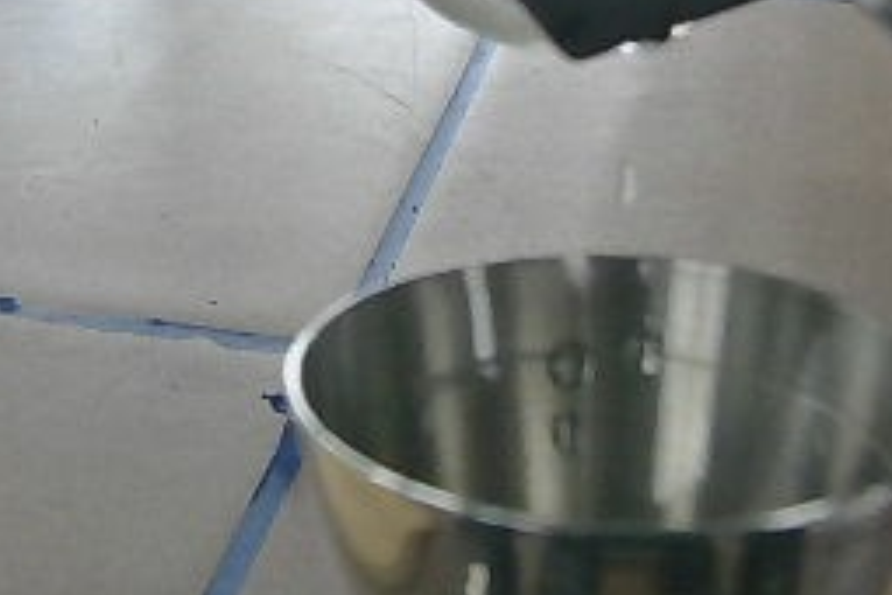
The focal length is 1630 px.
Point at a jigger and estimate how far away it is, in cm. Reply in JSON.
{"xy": [634, 586], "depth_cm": 17.1}
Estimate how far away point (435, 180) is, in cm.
73.7
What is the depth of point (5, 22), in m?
0.88
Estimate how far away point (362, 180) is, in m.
0.74
